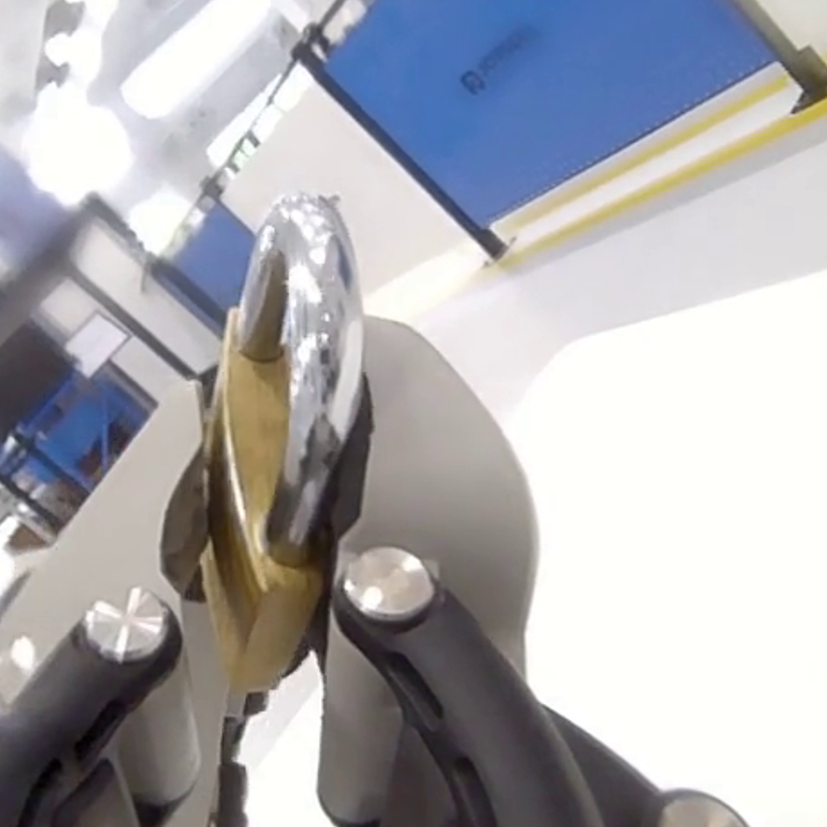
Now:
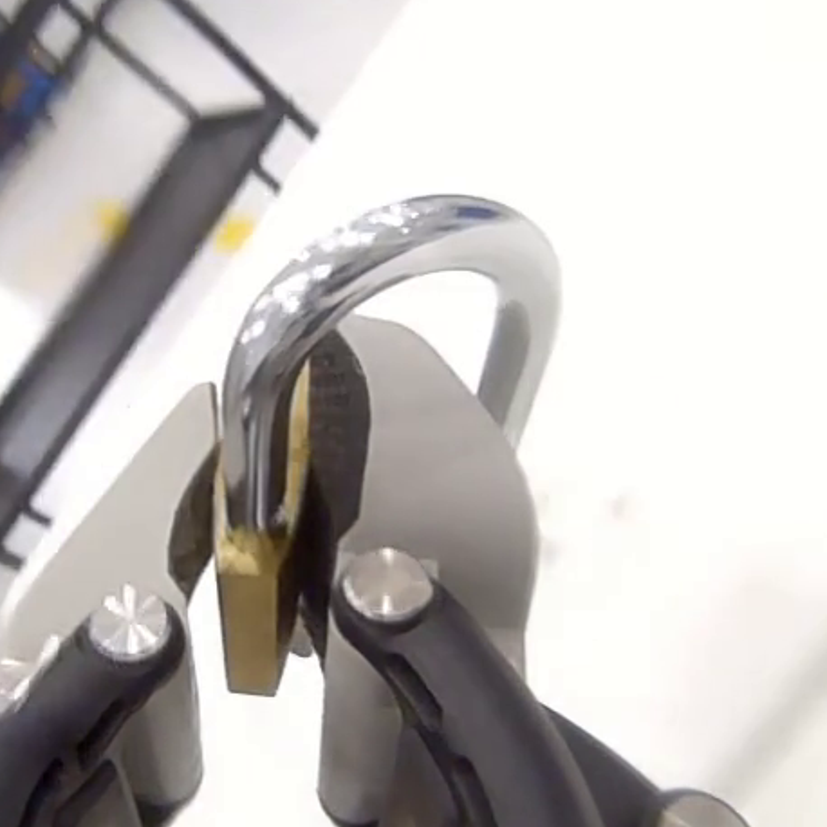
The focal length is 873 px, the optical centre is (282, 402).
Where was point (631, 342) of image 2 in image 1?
[700, 705]
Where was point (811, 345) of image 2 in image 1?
out of view
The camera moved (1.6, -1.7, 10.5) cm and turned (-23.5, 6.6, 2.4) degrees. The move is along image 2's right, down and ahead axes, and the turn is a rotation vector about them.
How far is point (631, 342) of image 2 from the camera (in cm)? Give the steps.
In image 1: (700, 705)
Lens distortion: too large to triangulate
Estimated depth ≈ 29.8 cm
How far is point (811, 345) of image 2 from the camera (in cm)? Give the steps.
In image 1: out of view, so can't triangulate
Estimated depth ≈ 24.7 cm
